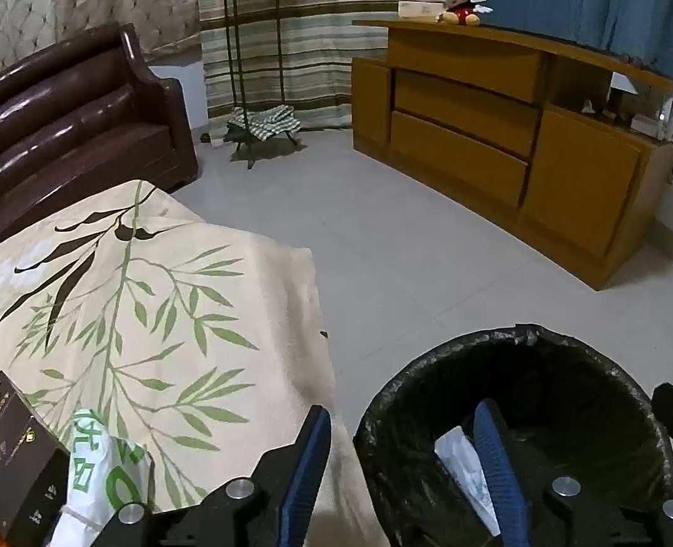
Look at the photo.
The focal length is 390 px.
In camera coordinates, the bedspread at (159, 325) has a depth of 19.7 centimeters.
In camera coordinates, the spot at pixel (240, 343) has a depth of 18.0 centimeters.
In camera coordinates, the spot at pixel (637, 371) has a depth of 76.3 centimeters.
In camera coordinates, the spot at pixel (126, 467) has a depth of 11.6 centimeters.
